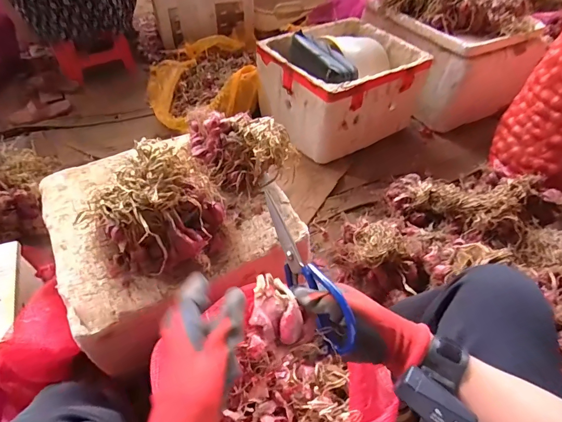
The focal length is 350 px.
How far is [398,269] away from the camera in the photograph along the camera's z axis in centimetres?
91.0

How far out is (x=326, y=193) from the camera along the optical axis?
1.165 metres

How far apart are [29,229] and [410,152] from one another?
4.699 ft

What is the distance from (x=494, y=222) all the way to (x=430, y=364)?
29.82 inches

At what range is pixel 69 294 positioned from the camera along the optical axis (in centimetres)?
59.4

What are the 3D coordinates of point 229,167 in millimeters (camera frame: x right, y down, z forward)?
(-106, -89, 722)

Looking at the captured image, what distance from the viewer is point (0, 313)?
0.689 meters

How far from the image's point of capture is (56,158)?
123.0 centimetres

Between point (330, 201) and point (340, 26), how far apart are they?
2.585 ft

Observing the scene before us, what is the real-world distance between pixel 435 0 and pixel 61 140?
1497mm

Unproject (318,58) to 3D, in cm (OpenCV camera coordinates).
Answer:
(12.2, -49.9, 115.3)

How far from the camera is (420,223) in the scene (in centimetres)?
107.3

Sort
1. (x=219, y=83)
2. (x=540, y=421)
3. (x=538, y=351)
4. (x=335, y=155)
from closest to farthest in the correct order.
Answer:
(x=540, y=421)
(x=538, y=351)
(x=335, y=155)
(x=219, y=83)

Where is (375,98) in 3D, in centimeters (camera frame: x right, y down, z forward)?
(32.1, -37.9, 119.3)

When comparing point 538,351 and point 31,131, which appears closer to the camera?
point 538,351

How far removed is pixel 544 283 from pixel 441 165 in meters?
0.670

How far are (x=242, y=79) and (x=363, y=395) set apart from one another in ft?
3.793

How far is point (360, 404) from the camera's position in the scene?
0.501 meters

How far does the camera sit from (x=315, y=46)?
1173 millimetres

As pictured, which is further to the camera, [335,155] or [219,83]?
[219,83]

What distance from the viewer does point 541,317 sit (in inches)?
16.54

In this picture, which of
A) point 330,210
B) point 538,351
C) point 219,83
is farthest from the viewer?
point 219,83

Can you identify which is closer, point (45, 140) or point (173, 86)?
point (45, 140)
